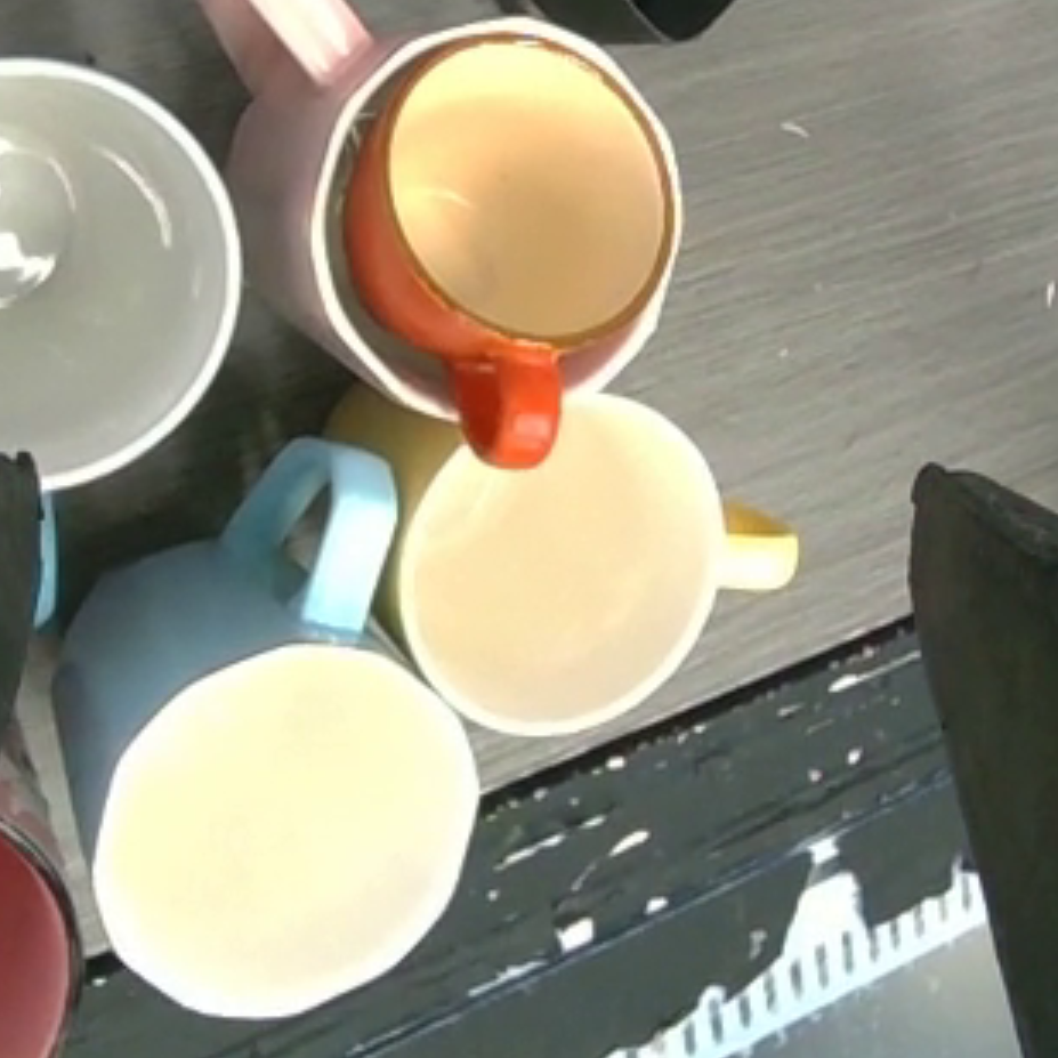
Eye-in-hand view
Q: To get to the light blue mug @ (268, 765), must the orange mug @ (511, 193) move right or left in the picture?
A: Left
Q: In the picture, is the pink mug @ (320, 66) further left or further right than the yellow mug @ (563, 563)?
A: Left
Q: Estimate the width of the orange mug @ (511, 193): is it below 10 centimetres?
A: Yep
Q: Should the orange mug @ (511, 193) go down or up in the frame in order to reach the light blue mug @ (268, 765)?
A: Down
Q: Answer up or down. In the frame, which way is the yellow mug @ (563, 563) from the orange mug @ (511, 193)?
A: Down
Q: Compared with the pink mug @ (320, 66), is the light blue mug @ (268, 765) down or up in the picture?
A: Down
